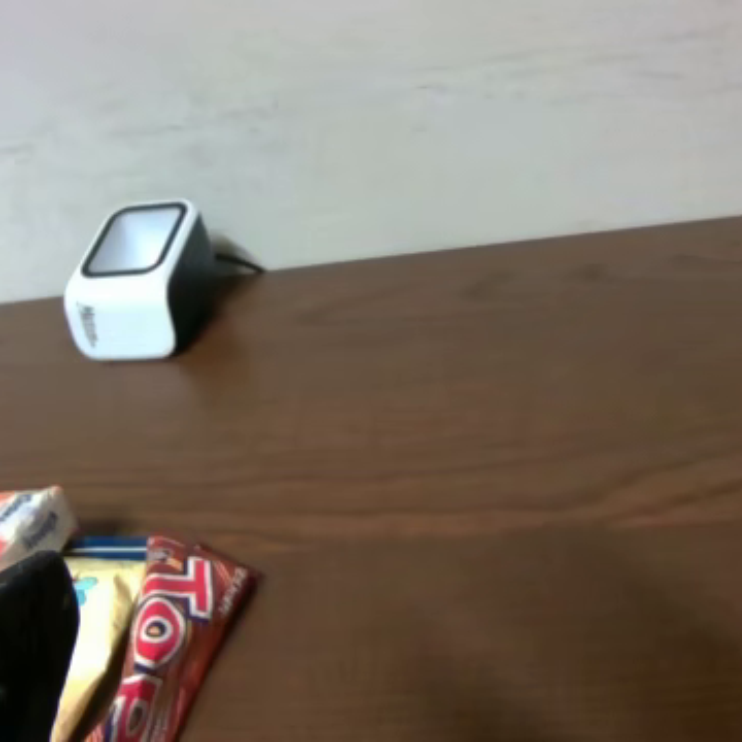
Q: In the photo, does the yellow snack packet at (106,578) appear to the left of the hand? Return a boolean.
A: true
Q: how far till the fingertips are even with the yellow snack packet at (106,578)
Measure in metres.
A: roughly 0.155 metres
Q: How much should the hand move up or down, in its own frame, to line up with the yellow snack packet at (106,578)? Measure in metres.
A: 0.134 metres down
